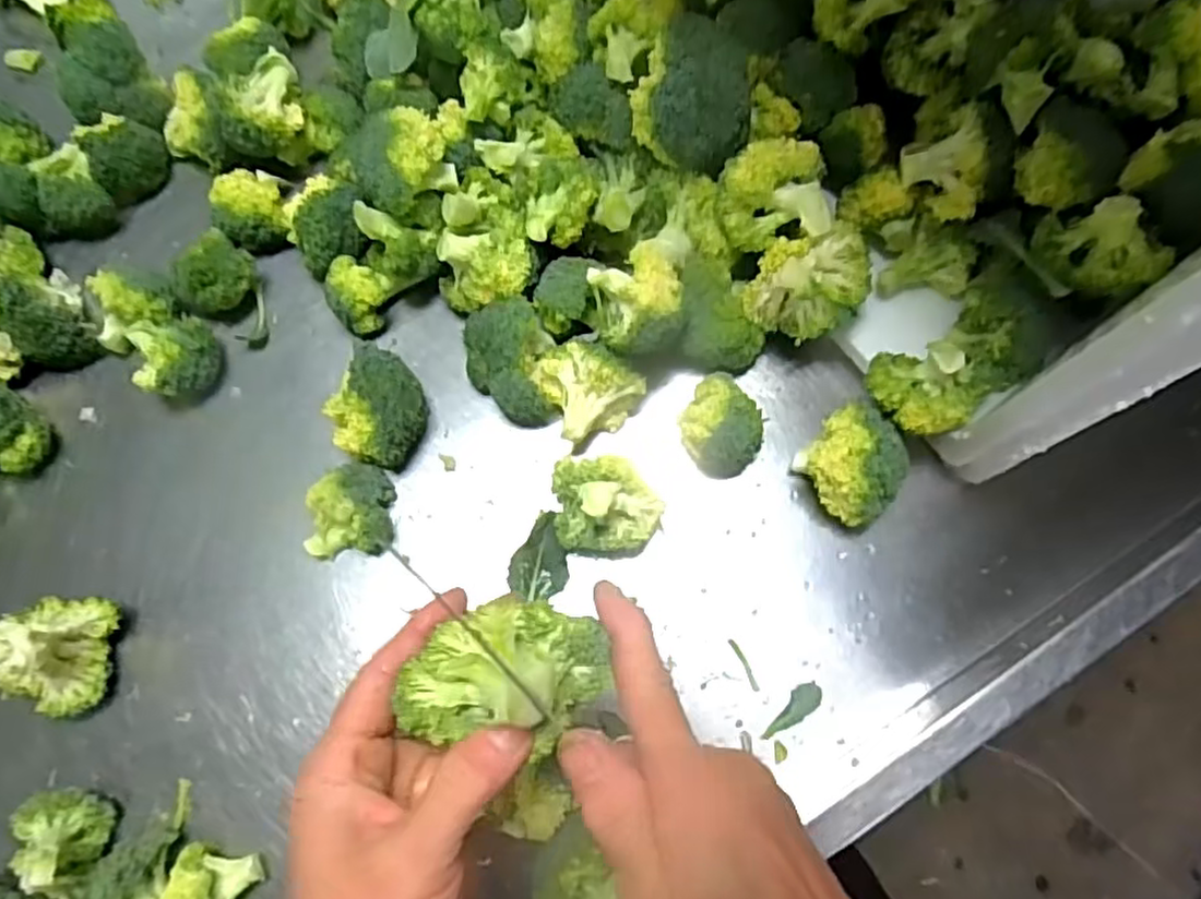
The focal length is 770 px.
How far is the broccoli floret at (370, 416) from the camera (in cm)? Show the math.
Edges: (400, 357), (347, 454)
Real size ≈ 6.6 cm
Apparent size = √((400 - 347)² + (454 - 357)²) = 111 px
Depth = focal length · real size / apparent size = 770 · 6.6 / 111 = 45.8 cm
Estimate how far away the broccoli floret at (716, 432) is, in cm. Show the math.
Edges: (720, 373), (720, 478)
Real size ≈ 6.3 cm
Apparent size = 478 - 373 = 105 px
Depth = focal length · real size / apparent size = 770 · 6.3 / 105 = 46.2 cm
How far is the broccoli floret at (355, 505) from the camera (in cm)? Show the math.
Edges: (350, 461), (350, 549)
Real size ≈ 5.1 cm
Apparent size = 549 - 461 = 88 px
Depth = focal length · real size / apparent size = 770 · 5.1 / 88 = 44.6 cm
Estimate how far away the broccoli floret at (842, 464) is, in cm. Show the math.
Edges: (818, 504), (897, 430)
Real size ≈ 6.3 cm
Apparent size = √((897 - 818)² + (504 - 430)²) = 108 px
Depth = focal length · real size / apparent size = 770 · 6.3 / 108 = 44.9 cm
